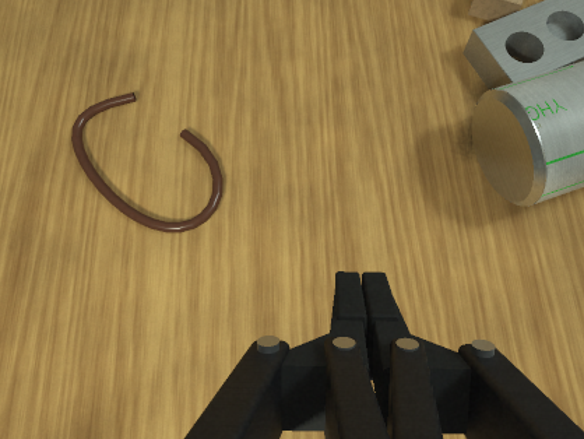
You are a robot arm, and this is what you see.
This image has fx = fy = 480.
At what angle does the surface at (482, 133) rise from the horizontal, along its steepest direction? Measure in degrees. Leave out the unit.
90

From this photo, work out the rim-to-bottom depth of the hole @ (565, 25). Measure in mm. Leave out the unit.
13

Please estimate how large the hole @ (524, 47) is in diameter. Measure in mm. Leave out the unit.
27

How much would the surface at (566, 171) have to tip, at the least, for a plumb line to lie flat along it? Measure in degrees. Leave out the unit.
34

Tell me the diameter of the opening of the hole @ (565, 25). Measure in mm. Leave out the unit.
27

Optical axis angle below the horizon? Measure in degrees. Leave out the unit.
72

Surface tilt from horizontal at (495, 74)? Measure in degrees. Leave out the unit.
89

